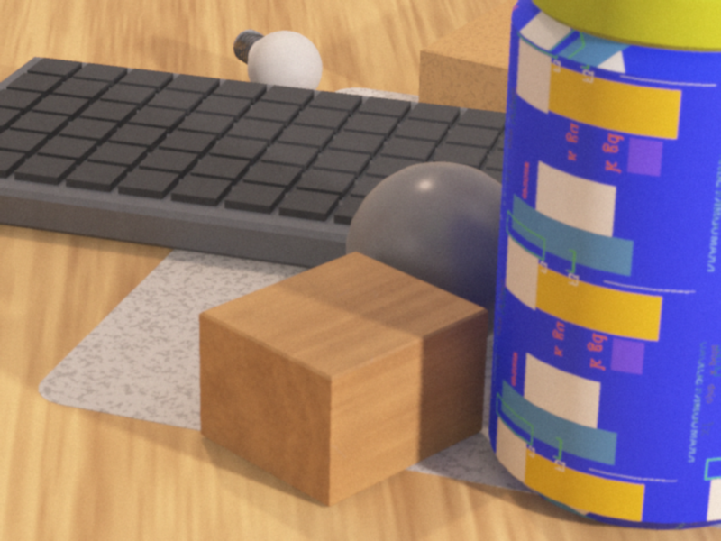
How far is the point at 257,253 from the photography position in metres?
0.677

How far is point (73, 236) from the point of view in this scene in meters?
0.695

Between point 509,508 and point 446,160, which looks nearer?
point 509,508

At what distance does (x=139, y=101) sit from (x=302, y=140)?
0.234 ft

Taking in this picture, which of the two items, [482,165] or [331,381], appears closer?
[331,381]

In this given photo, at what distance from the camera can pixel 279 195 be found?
68.8 cm

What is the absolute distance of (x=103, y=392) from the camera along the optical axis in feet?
1.956

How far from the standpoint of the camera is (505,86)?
78.5 centimetres

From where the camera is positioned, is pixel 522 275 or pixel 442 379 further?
pixel 442 379

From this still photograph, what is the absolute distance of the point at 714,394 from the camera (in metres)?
0.513

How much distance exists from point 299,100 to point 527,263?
0.265 m

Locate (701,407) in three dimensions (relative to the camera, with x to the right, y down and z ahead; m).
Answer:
(0.085, 0.034, 0.513)

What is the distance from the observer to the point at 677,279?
0.498 metres

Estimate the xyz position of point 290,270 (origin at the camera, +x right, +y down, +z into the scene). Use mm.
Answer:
(-23, 0, 674)

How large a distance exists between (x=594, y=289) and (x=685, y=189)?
1.41 inches

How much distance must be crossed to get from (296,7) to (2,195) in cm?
26.6

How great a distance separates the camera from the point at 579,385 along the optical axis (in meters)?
0.519
